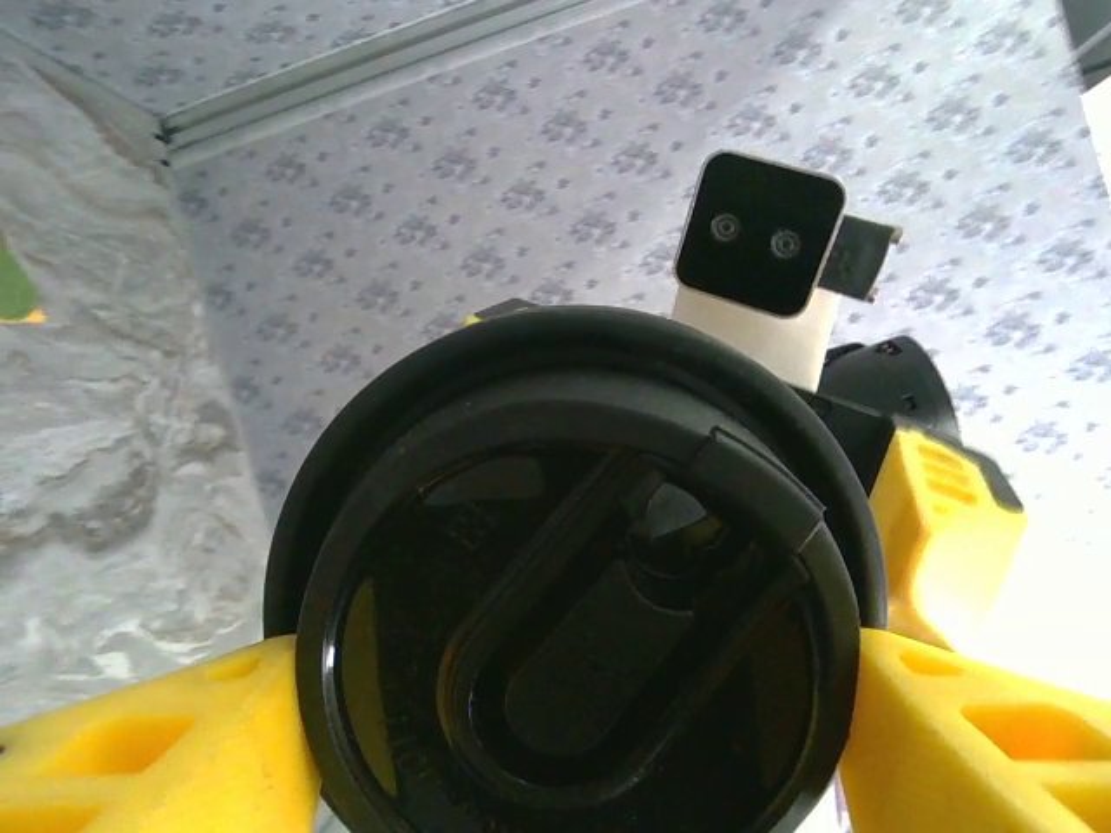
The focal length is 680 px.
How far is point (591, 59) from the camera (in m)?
0.743
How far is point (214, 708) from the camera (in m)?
0.070
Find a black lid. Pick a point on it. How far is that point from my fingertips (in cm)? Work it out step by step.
Where the fingertips would meet: pixel (573, 673), depth ~ 9.3 cm
Black lid: pixel (577, 616), depth ~ 8.1 cm
Ahead = object depth - fingertip depth = 8.1 - 9.3 = -1.2 cm
Right of the fingertips ~ 0.0 cm
Down from the fingertips ~ -1.1 cm
Distance = sqrt(ahead**2 + right**2 + down**2) = sqrt((-1.2)**2 + 0.0**2 + (-1.1)**2) = 1.6 cm
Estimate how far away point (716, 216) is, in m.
0.206
